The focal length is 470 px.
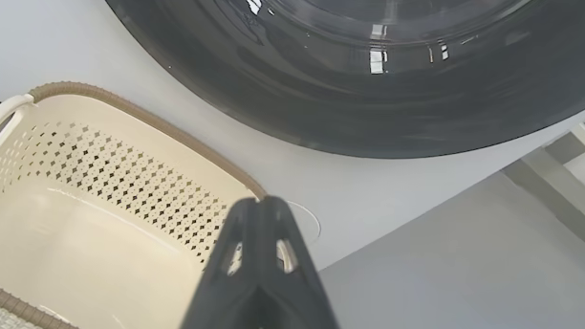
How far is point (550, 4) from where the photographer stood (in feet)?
1.08

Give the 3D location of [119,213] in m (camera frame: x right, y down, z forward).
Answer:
(-0.201, 0.058, 0.541)

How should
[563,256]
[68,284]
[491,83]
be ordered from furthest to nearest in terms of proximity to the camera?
1. [563,256]
2. [68,284]
3. [491,83]

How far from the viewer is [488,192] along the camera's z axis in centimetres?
124.7

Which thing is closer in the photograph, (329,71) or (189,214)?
(329,71)

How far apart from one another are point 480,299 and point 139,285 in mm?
687

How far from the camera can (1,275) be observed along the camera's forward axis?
1.427 feet

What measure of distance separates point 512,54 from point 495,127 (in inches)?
2.43

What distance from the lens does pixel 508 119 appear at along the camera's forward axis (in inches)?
14.91

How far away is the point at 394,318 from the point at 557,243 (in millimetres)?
850

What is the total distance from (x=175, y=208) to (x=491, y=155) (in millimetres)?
344

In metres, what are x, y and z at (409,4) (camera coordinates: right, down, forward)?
(0.096, -0.131, 0.378)

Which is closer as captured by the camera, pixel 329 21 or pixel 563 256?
pixel 329 21

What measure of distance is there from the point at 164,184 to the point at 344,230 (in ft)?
0.72

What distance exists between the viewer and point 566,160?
4.758ft

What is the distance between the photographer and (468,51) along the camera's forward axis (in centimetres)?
36.3

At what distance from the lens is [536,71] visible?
35.1cm

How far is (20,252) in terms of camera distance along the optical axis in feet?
1.50

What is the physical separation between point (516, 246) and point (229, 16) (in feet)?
3.46

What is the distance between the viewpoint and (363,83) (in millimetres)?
385

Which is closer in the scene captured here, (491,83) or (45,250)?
(491,83)

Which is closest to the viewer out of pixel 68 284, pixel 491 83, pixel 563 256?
pixel 491 83

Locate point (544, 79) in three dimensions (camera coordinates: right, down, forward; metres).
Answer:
(0.188, -0.063, 0.353)
